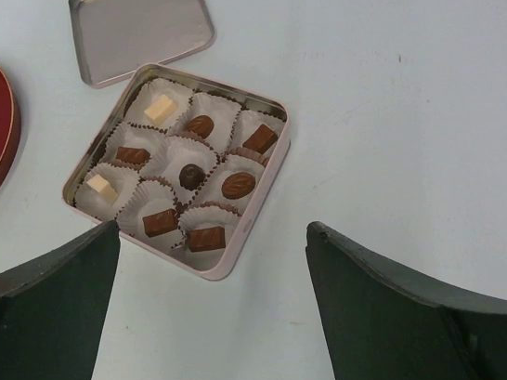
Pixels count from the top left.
fingertips to the lid located at <145, 15>, forward component along the gripper's axis only in inches? Reply in plain English.
Answer:
16.6 in forward.
Would lining up on the lid located at <145, 15> mean heading right?
Answer:
no
